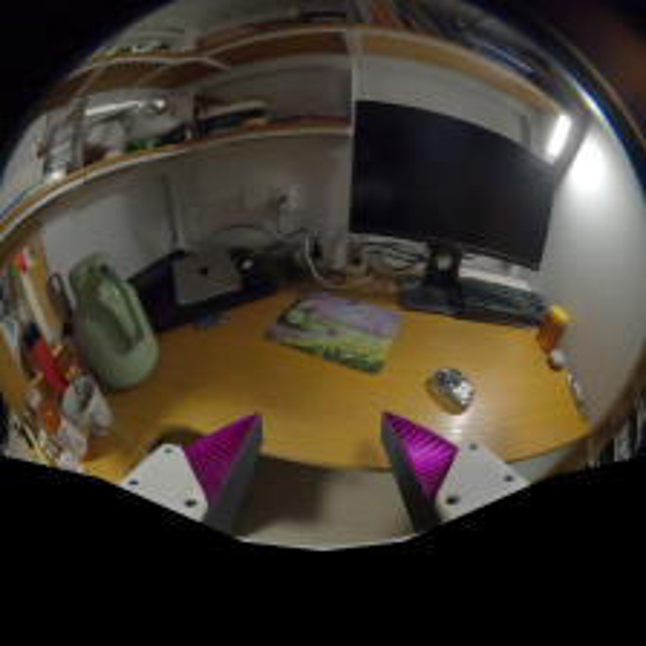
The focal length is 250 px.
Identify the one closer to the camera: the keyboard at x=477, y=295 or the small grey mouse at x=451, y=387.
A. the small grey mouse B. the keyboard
A.

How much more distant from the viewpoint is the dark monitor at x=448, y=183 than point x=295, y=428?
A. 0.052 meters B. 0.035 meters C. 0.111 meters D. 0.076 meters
D.

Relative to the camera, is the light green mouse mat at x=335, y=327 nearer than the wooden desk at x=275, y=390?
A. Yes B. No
B.

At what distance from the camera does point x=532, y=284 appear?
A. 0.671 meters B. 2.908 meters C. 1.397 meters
A.

